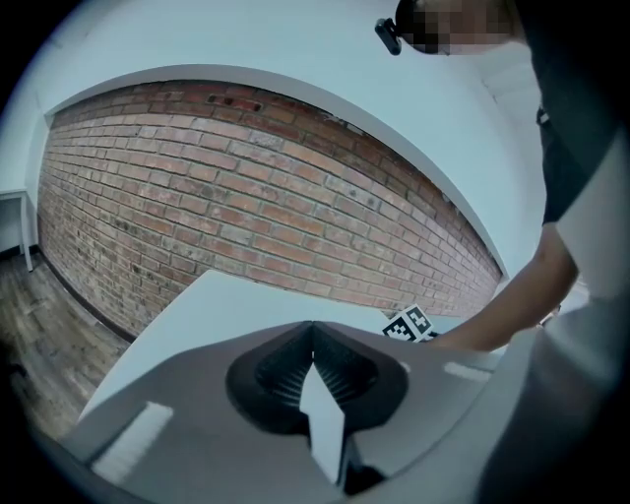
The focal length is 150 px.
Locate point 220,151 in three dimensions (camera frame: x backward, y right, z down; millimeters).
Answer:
(-391, -310, -340)

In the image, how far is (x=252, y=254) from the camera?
50.6 cm

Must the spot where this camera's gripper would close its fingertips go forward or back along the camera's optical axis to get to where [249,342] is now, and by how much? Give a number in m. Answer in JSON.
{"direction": "back", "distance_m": 0.045}

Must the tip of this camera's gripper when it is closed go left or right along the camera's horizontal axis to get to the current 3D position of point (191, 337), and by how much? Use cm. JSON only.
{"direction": "left", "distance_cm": 25.0}

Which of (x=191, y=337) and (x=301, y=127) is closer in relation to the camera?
(x=191, y=337)

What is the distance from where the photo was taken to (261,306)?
418 millimetres

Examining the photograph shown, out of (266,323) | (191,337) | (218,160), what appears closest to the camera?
(191,337)

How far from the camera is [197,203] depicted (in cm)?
42.0

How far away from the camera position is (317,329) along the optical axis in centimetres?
9.5

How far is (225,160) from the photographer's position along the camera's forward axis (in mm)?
405

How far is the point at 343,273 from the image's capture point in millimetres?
595

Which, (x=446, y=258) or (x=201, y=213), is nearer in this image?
(x=201, y=213)

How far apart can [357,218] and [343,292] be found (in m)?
0.320

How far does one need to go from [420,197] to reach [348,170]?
382 millimetres

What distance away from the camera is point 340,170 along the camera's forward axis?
487 mm

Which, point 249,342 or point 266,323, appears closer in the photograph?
point 249,342

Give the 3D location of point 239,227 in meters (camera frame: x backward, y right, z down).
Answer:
(-0.474, -0.250, -0.084)

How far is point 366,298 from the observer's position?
657mm

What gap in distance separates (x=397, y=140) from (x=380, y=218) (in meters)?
0.296

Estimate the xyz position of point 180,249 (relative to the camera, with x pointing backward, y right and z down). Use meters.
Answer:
(-0.443, -0.490, -0.010)

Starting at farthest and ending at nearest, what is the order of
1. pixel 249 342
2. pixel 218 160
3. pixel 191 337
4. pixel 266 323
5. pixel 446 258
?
pixel 446 258, pixel 218 160, pixel 266 323, pixel 191 337, pixel 249 342

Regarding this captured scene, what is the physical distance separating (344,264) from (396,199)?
0.355 m

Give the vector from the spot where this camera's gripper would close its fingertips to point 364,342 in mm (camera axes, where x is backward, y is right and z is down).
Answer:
(44, 18, -8)

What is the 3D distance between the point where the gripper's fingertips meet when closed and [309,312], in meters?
0.400

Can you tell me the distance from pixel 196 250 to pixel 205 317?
290mm

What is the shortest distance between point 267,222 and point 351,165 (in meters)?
0.370

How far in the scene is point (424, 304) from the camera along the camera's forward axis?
2.548 feet
